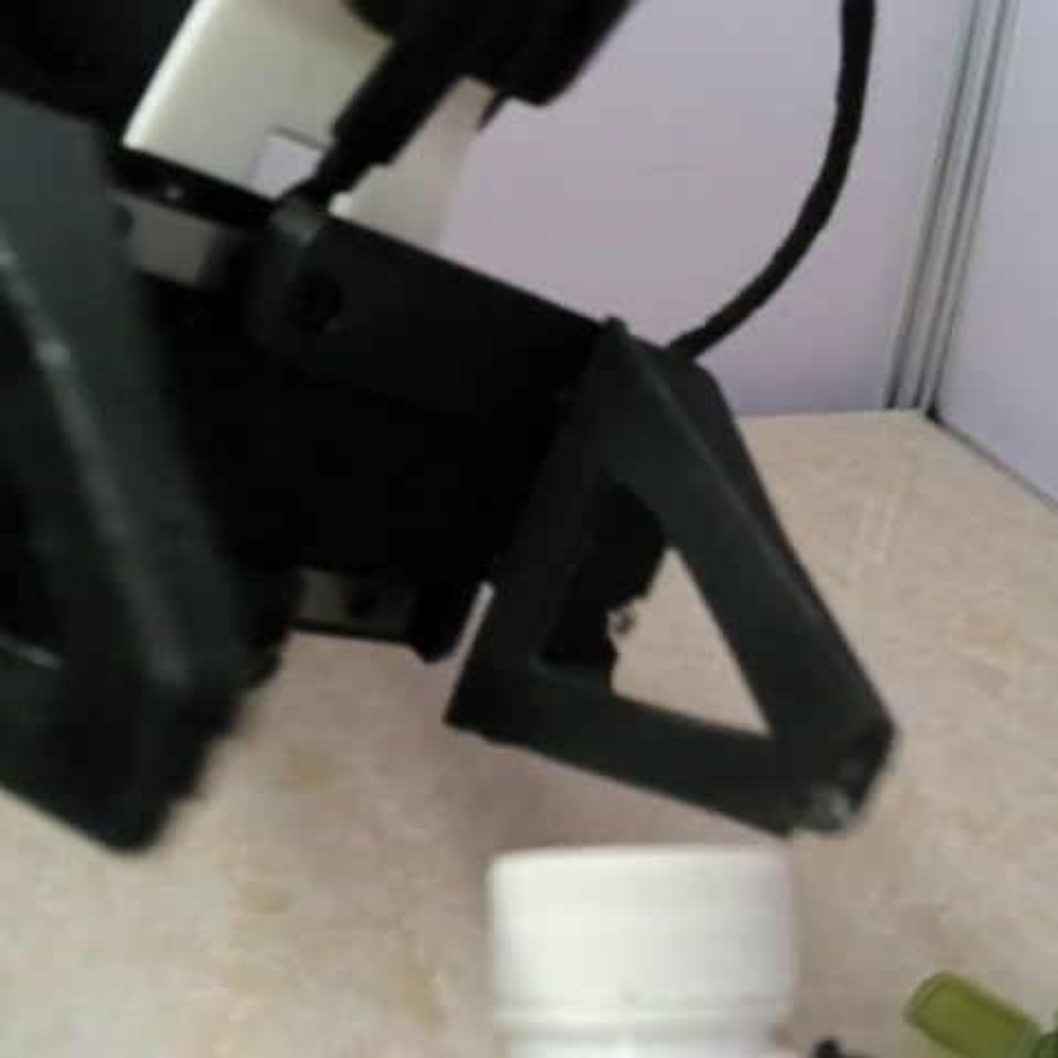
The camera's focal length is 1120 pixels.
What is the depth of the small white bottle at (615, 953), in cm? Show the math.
Physical size ≈ 2.3 cm
Edges: (492, 953), (794, 953)
Size in pixels = 794 - 492 = 302 px
Depth = focal length × physical size / size in pixels = 1120 × 2.3 / 302 = 8.5 cm
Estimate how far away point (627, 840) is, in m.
0.436
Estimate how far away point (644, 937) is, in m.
0.078
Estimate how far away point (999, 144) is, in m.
0.830
